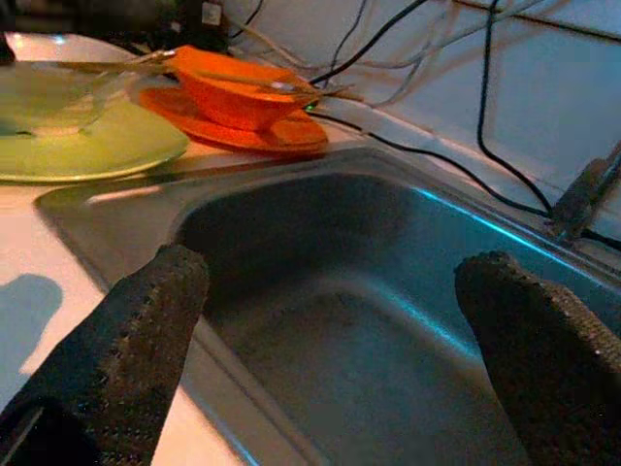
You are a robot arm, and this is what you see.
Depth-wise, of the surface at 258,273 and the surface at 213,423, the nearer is the surface at 213,423.
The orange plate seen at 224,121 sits 44.2 cm from the camera.
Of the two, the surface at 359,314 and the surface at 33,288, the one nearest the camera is the surface at 33,288.
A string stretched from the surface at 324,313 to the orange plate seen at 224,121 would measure 25.3 cm.
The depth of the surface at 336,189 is 44.7 cm.
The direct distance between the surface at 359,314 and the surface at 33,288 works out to 36.2 cm.
